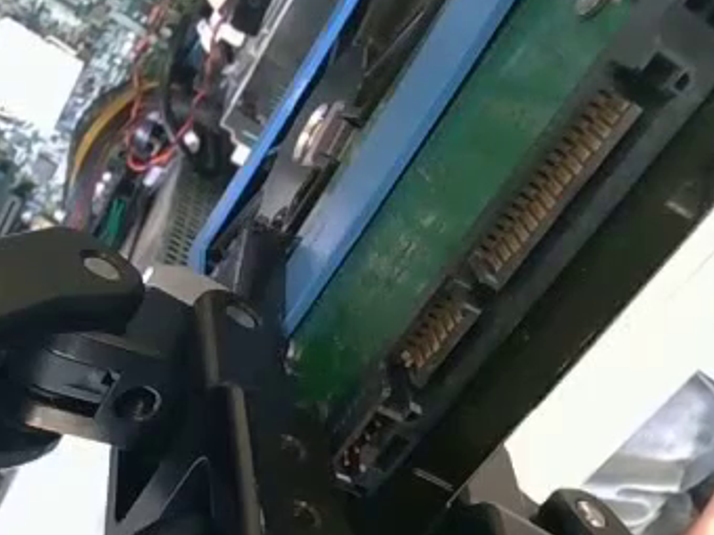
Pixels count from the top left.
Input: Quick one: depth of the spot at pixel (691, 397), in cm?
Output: 73.0
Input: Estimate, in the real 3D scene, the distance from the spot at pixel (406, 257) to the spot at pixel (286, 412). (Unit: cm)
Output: 3.3
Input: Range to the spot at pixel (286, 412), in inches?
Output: 3.8
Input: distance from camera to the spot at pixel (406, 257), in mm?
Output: 121
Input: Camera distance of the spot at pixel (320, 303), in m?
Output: 0.137
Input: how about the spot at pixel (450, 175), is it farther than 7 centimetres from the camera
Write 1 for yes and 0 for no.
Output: 1
